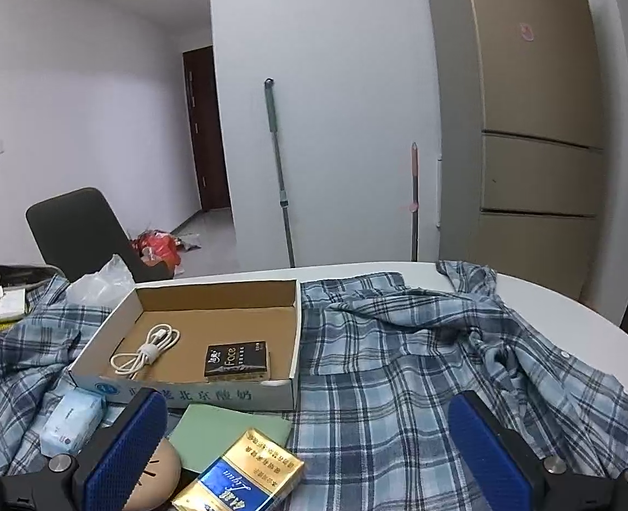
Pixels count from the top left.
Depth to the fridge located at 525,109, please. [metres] The depth is 0.825 m.
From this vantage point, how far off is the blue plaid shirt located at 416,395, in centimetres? About 27.6 cm from the camera.
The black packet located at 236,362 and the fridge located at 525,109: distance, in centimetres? Just about 106.1 cm.
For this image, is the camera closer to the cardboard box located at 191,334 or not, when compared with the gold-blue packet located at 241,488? No.
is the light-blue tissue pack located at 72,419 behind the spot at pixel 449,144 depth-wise No.
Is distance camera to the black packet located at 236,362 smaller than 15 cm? No.
